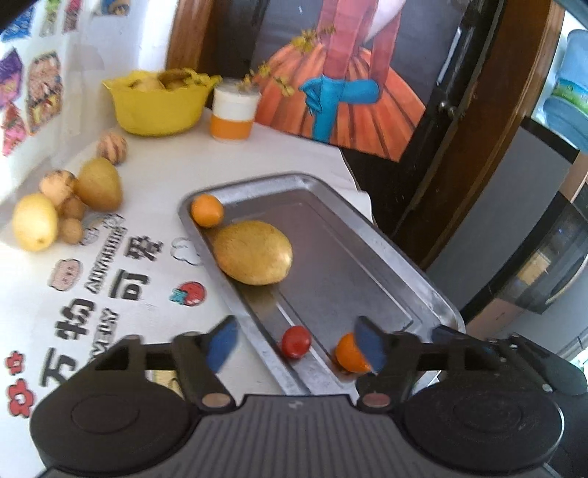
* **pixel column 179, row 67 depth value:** 43.9 centimeters
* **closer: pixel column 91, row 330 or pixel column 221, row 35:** pixel column 91, row 330
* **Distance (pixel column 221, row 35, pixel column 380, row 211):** 88.1 centimeters
